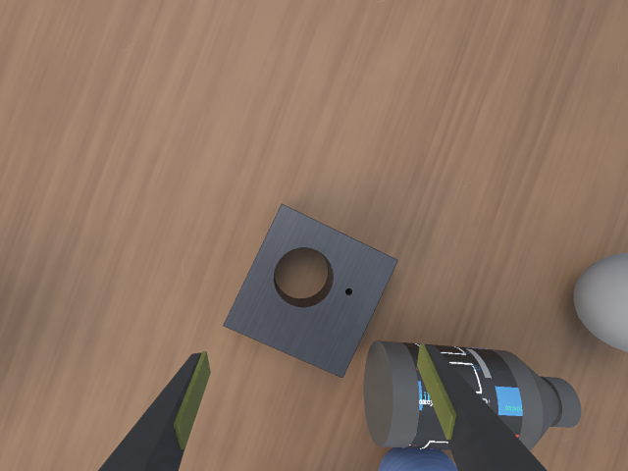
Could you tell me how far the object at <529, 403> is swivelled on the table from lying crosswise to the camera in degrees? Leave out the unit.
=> 6
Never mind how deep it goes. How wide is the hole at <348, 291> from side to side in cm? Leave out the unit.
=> 0.5
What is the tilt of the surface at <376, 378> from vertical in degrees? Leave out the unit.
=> 0
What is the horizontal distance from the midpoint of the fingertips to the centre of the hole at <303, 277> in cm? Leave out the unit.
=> 1.0
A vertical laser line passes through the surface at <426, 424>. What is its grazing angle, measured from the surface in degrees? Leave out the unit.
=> 84
